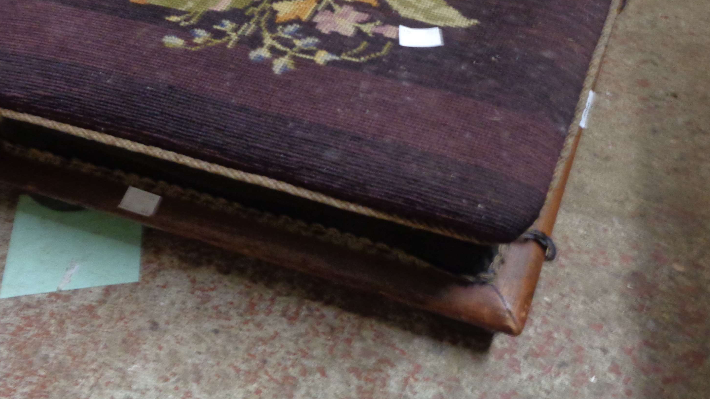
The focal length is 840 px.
Which of these two is further from the camera: pixel (x=306, y=100), the green paper card?
A. pixel (x=306, y=100)
B. the green paper card

B

Can you tell how far the upholstered stool top is from the camera?
A. 45 cm
B. 25 cm

A

Check whether pixel (x=474, y=195) lies at a greater depth than pixel (x=351, y=346).
A. Yes
B. No

B

What is the depth value of pixel (x=292, y=255)?
A. 46 cm
B. 28 cm
C. 129 cm
D. 77 cm

A

